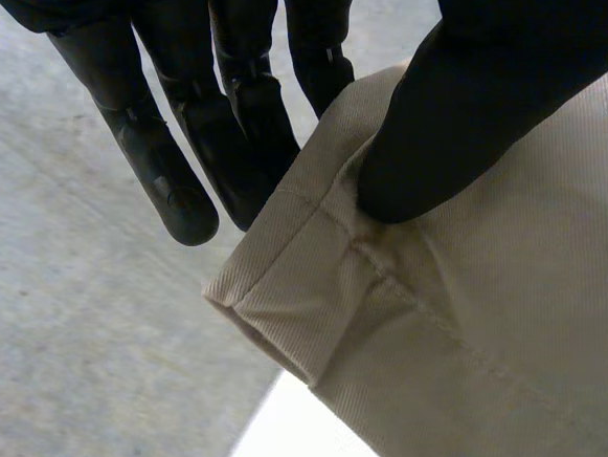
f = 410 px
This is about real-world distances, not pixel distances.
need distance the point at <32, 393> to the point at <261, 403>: approx. 0.268 meters
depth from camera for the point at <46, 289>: approx. 0.482 meters
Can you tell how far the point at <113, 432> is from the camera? approx. 0.472 meters
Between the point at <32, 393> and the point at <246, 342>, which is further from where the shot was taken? the point at <246, 342>
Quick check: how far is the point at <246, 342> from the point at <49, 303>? approx. 0.246 meters
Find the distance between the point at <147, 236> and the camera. approx. 0.544 meters
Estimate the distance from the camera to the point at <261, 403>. approx. 0.545 meters
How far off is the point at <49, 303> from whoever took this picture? approx. 0.480 meters
